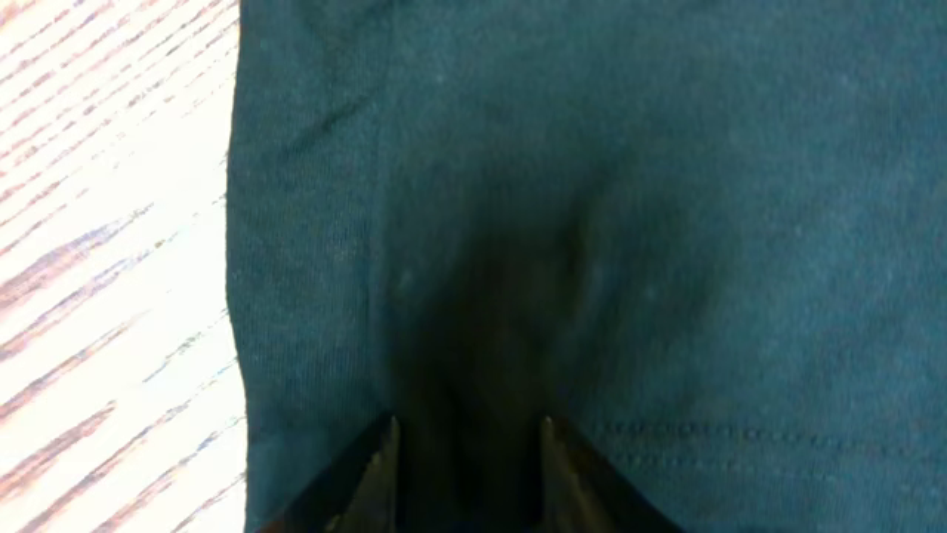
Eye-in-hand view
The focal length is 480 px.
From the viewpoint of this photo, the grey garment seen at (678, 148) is 9.5 cm away.
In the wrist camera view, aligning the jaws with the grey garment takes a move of 4.1 cm right and 5.3 cm up.
